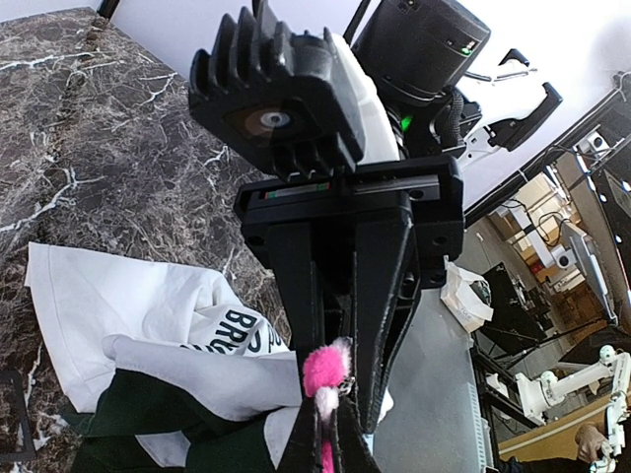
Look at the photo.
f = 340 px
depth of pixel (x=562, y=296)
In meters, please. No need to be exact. About 4.10 meters.
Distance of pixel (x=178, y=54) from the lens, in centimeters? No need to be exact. The camera is 66 centimeters from pixel (x=178, y=54).
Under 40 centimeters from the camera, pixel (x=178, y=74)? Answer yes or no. no
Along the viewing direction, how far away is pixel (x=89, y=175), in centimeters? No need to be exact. Looks like 35 centimeters.
